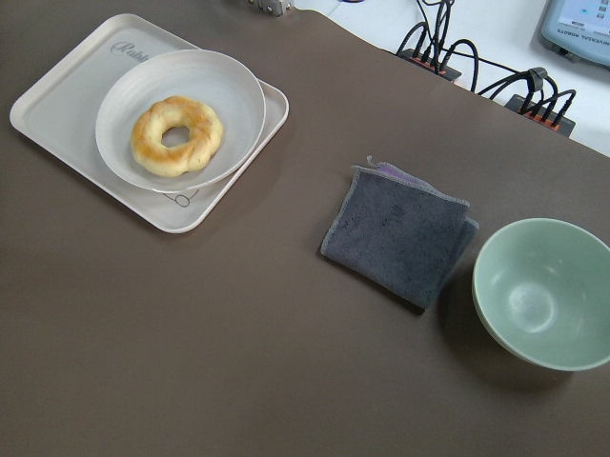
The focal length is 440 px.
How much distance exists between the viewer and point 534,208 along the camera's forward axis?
0.468 metres

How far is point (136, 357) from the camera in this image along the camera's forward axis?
0.430m

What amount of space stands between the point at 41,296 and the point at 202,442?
230 mm

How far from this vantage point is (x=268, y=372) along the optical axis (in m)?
0.417

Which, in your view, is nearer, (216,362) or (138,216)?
(216,362)

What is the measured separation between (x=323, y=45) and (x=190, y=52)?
0.171m

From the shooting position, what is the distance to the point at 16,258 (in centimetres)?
48.2

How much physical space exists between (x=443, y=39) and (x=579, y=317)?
1.423ft

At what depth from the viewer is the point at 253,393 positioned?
16.17 inches

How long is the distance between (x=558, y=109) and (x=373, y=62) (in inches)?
10.34

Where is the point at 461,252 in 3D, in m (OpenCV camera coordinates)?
(0.159, 0.026, 0.451)

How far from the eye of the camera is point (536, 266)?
16.65 inches

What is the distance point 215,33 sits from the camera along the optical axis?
1.962 ft

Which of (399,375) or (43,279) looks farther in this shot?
(43,279)

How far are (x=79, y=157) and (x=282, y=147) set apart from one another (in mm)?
245

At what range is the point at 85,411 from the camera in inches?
16.26

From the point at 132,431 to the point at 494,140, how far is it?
483mm

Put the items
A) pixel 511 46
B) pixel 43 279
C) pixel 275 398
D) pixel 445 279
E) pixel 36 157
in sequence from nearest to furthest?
1. pixel 275 398
2. pixel 445 279
3. pixel 43 279
4. pixel 36 157
5. pixel 511 46

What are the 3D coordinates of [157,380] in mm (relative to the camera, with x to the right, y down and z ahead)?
(-142, 146, 421)

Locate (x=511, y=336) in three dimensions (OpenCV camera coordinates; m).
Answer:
(0.187, 0.100, 0.401)

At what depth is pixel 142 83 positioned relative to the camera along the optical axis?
55.3cm

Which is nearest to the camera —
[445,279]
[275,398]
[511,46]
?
[275,398]

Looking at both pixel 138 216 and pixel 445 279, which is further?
pixel 138 216
